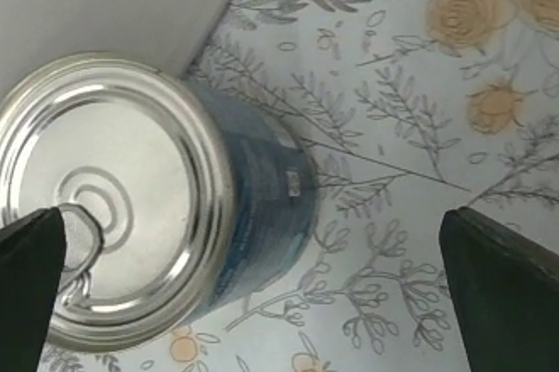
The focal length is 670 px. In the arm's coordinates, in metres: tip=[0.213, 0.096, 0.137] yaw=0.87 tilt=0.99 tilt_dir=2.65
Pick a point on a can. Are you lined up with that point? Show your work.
Can: pixel (188, 185)
Spot straight below the gripper: (356, 208)
Offset right in the image ≈ -0.027 m
Offset up in the image ≈ 0.009 m
Image right, in the arm's axes = (cos(yaw), sin(yaw)) = (cos(0.87), sin(0.87)) = (0.645, 0.764)
Image up, in the arm's axes = (-sin(yaw), cos(yaw)) = (-0.764, 0.645)
Move = offset right · image right + offset up · image up = -0.027 · (0.645, 0.764) + 0.009 · (-0.764, 0.645) = (-0.024, -0.015) m
Target = tip + move = (0.213, 0.096) + (-0.024, -0.015) = (0.189, 0.081) m
Distance to move = √((-0.024)² + (-0.015)²) = 0.028 m
Lined up (within 0.02 m)? 0.028 ≥ 0.02, so no
